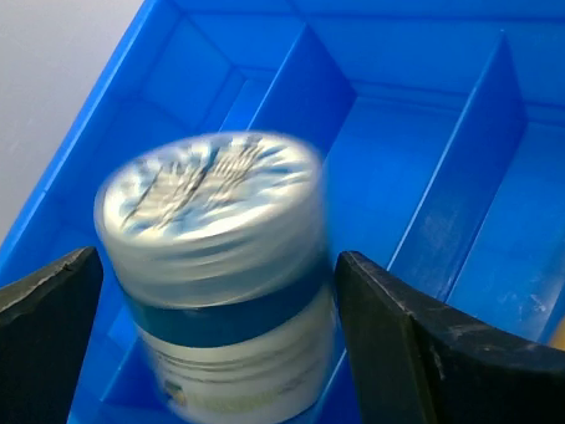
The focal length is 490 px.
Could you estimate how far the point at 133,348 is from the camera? 18.9 centimetres.
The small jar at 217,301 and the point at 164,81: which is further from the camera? The point at 164,81.
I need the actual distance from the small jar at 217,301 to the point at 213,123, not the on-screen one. 18.9 centimetres.
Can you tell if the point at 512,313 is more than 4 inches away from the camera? Yep.
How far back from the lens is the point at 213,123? 28.8 centimetres.
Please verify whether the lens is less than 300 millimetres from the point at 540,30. Yep.
